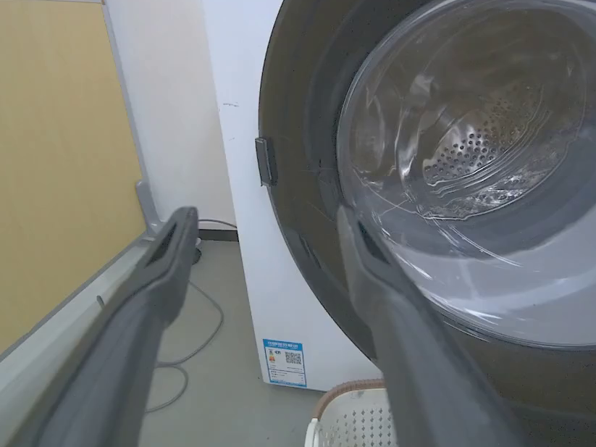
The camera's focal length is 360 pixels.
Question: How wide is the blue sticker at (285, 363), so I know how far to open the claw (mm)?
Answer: ~70 millimetres

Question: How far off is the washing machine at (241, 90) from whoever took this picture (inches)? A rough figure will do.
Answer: ~17 inches

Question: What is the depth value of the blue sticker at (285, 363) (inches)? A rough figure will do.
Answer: ~24 inches

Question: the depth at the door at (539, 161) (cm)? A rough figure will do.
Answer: ~41 centimetres

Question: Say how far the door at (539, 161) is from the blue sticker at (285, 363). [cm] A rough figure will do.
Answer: ~49 centimetres

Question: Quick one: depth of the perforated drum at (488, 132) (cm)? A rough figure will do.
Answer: ~42 centimetres

